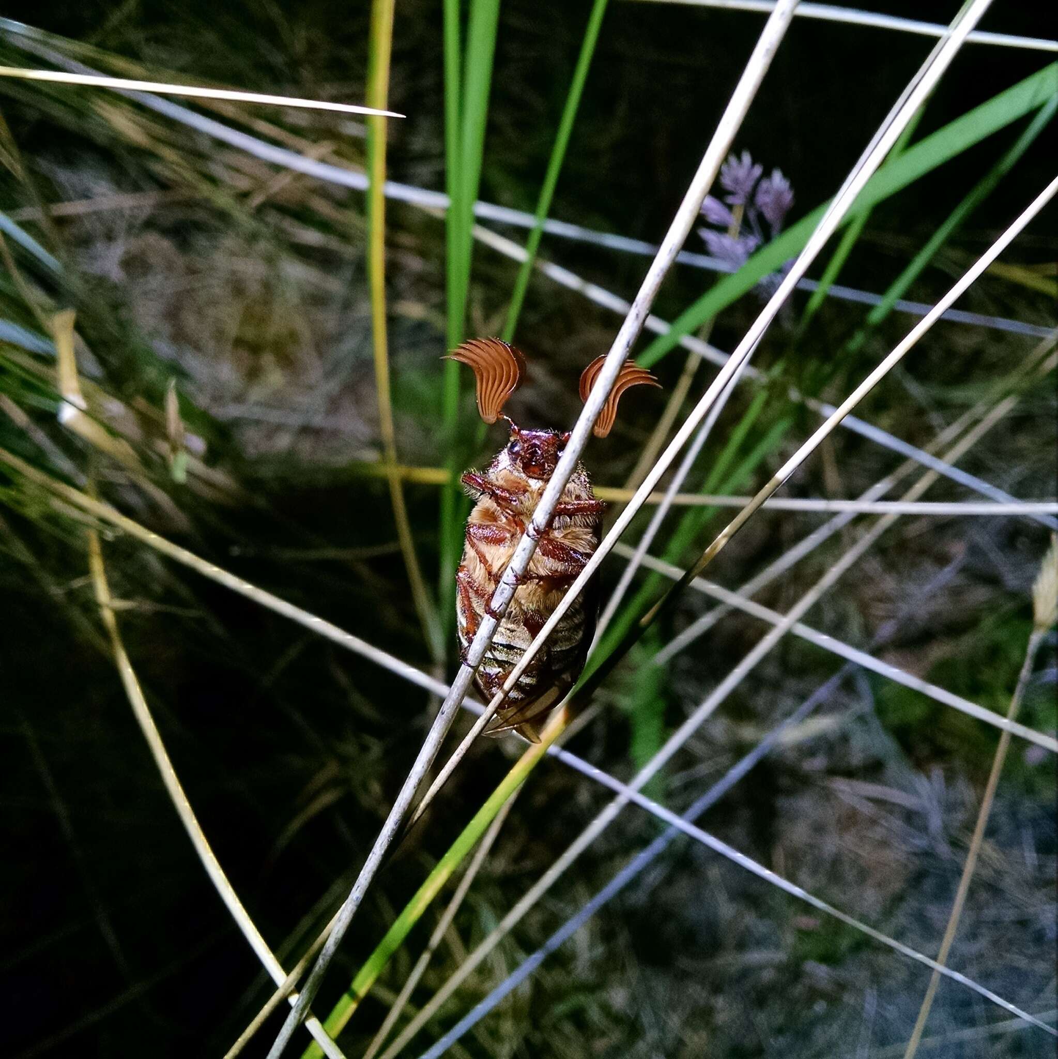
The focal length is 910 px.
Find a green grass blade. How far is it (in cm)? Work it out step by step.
Location: (429, 892)
Opposite edges: (305, 1057), (558, 726)
Apparent size = sqrt((558 - 305)^2 + (1057 - 726)^2) = 417 px
True size ≈ 4.9 cm
Depth = focal length * true size / apparent size = 910 * 4.9 / 417 = 10.7 cm
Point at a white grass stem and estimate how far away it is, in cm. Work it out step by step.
Location: (557, 482)
Opposite edges: (276, 1053), (795, 0)
Apparent size = sqrt((795 - 276)^2 + (1053 - 0)^2) = 1174 px
True size ≈ 10.3 cm
Depth = focal length * true size / apparent size = 910 * 10.3 / 1174 = 8.0 cm
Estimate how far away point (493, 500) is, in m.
0.11
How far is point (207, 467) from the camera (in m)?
0.16
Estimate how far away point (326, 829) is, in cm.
16.1
